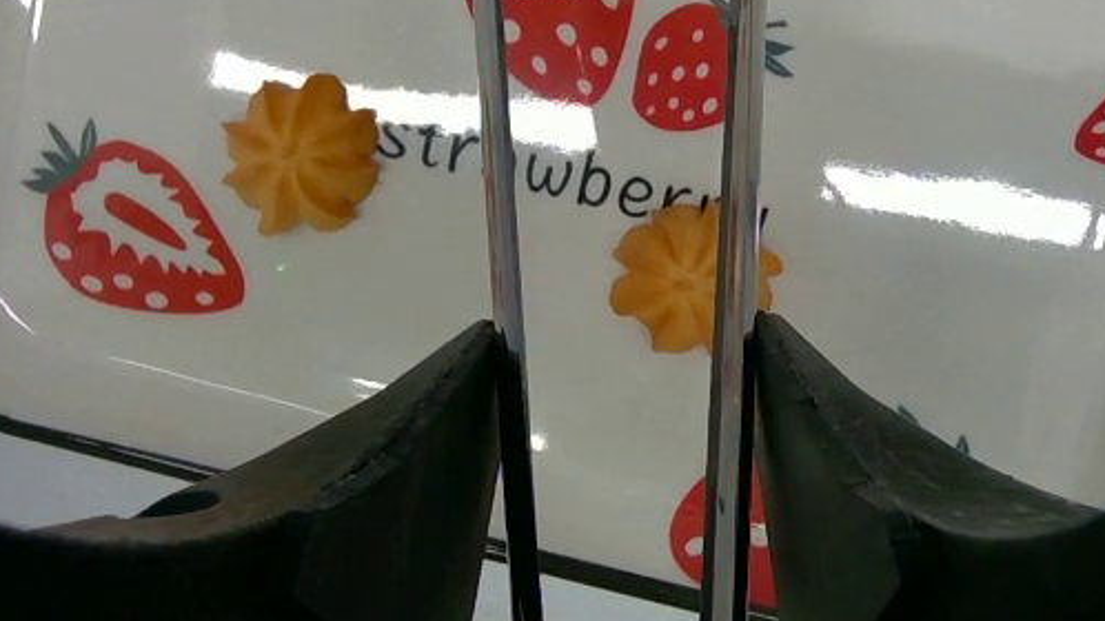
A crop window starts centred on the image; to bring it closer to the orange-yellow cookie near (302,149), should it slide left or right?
Left
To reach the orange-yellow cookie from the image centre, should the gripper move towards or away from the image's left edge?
Towards
